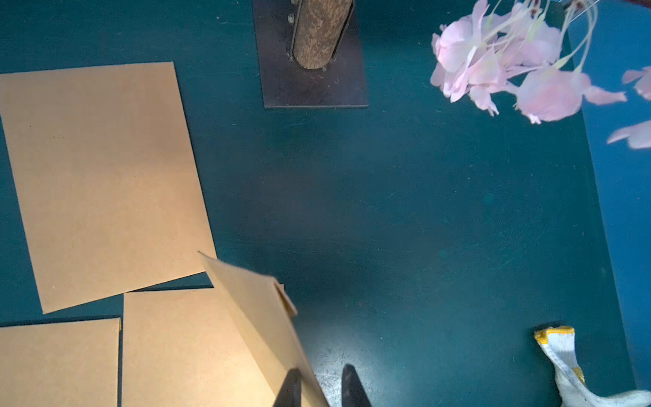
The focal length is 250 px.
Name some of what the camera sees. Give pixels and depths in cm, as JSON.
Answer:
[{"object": "tree trunk", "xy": [322, 22], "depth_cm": 27.9}, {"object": "white glove", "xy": [574, 382], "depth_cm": 33.4}, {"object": "dark green table", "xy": [432, 217], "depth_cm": 36.3}]

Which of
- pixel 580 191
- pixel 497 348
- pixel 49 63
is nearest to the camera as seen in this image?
pixel 49 63

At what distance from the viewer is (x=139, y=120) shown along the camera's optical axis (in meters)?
0.290

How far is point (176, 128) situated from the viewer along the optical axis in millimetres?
298

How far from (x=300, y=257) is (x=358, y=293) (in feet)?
0.288

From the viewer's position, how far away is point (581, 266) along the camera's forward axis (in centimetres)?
41.8

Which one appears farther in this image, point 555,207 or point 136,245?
point 555,207

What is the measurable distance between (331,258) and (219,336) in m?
0.155

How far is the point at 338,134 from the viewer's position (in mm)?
348

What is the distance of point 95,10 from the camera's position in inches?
11.83

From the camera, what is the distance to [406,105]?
1.252ft

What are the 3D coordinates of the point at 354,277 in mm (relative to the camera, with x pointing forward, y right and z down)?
(322, 38, 91)

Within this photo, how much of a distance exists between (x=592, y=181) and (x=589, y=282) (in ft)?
0.534

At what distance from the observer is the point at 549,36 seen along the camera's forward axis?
0.571ft

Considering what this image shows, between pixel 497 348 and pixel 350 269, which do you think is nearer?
pixel 350 269

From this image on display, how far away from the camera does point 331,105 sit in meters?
0.350

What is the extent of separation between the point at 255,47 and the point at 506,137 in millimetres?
398

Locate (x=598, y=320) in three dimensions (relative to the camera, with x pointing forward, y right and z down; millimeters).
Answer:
(409, 453, 181)
